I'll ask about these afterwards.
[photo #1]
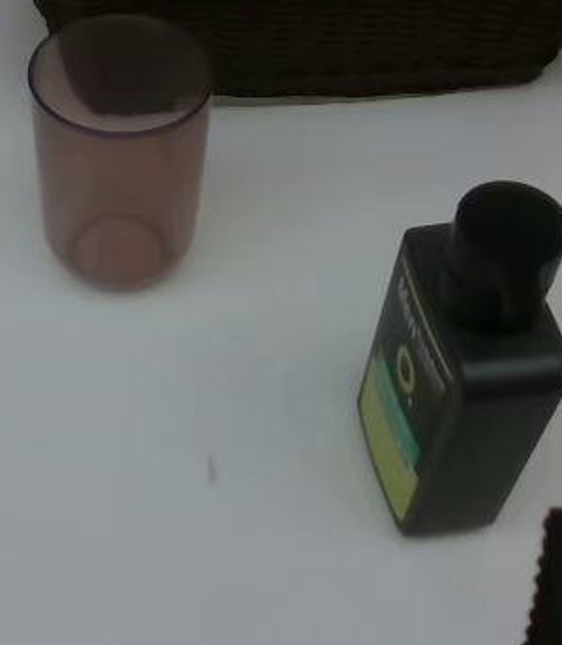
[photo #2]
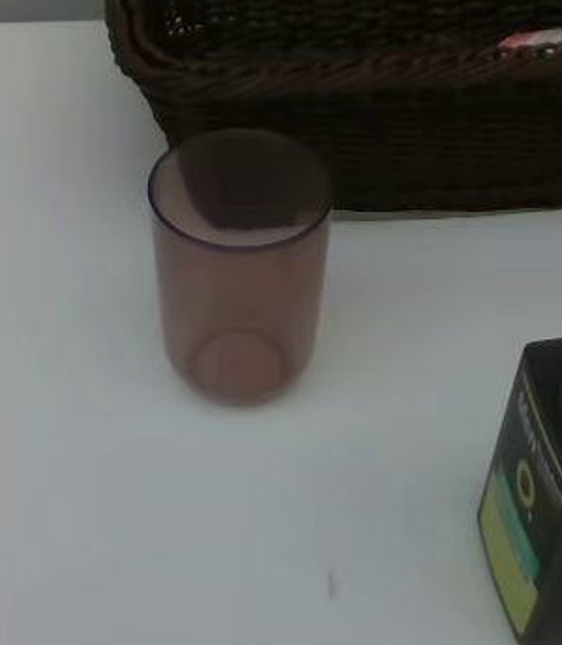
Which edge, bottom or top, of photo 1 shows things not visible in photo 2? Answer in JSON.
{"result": "bottom"}

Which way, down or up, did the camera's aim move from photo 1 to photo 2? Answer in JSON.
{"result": "up"}

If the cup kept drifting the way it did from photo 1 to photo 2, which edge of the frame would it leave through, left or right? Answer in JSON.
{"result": "right"}

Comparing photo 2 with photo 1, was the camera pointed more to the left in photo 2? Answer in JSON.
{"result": "yes"}

